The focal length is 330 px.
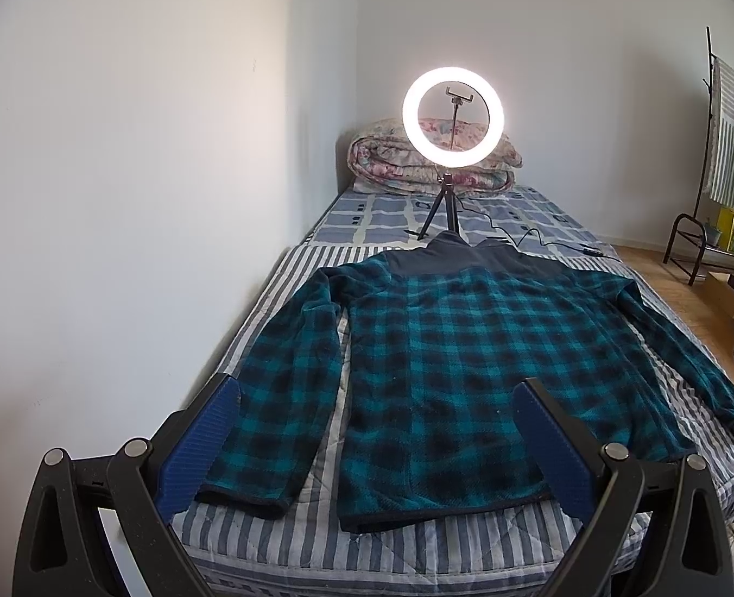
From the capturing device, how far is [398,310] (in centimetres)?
59.2

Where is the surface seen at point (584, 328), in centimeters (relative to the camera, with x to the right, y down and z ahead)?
(40.7, 5.9, 53.1)

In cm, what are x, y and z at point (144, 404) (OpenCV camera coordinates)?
(-27.2, 13.2, 32.8)

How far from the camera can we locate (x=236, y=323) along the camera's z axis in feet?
1.928

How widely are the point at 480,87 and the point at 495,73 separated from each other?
1208mm

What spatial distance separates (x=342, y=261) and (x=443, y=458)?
51.9 centimetres

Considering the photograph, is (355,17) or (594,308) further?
(355,17)

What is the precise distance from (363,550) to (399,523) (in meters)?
0.045

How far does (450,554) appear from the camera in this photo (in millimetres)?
242

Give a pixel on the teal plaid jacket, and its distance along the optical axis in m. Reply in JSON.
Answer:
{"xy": [452, 364], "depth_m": 0.477}

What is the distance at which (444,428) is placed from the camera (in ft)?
1.241

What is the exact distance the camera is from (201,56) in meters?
0.341

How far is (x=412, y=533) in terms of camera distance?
0.266 metres

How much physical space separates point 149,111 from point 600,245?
131.2 centimetres

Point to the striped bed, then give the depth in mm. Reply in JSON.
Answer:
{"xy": [426, 549], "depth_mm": 250}

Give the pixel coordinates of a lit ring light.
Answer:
(452, 118)

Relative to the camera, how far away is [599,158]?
167.6 cm

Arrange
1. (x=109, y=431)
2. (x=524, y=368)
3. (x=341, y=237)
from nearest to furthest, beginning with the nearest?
1. (x=109, y=431)
2. (x=524, y=368)
3. (x=341, y=237)

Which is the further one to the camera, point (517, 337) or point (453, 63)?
point (453, 63)

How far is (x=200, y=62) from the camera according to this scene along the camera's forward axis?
344 millimetres

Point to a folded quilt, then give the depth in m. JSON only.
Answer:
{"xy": [381, 163], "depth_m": 1.280}
